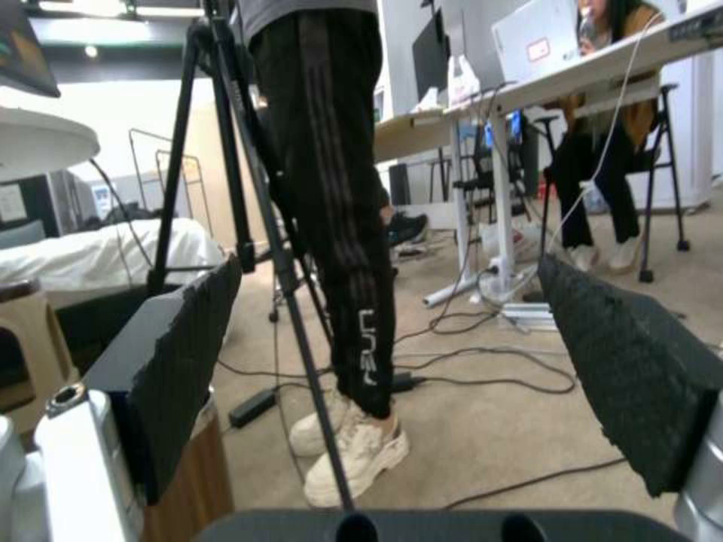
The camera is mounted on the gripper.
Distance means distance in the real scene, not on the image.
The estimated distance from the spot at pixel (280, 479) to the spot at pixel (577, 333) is ninety-five centimetres.
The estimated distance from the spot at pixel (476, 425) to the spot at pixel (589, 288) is ninety-five centimetres.
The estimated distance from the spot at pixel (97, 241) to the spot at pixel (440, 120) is one hundred seventy-one centimetres.
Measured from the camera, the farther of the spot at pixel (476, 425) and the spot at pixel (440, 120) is the spot at pixel (440, 120).
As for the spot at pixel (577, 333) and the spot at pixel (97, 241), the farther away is the spot at pixel (97, 241).
